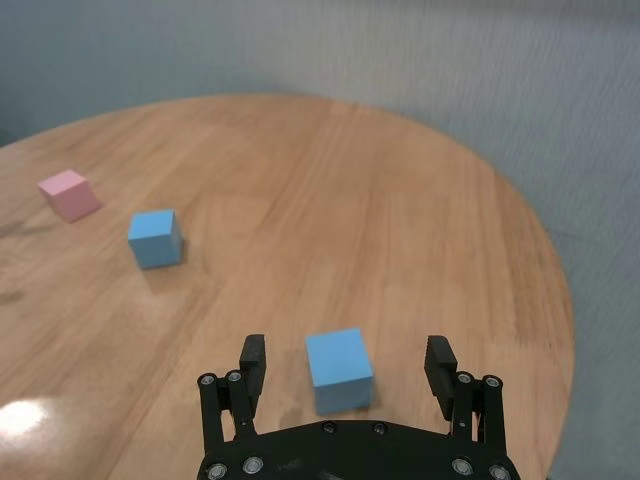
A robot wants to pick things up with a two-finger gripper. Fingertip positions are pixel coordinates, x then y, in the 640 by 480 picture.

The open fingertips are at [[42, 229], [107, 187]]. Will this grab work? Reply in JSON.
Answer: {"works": true}

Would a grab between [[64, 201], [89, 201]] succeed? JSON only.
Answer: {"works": false, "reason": "too_narrow"}

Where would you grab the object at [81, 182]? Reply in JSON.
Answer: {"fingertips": [[36, 222], [108, 189]]}

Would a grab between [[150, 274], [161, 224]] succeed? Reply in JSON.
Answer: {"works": true}

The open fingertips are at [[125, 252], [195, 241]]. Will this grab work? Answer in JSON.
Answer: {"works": true}

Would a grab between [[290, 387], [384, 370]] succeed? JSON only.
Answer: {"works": true}

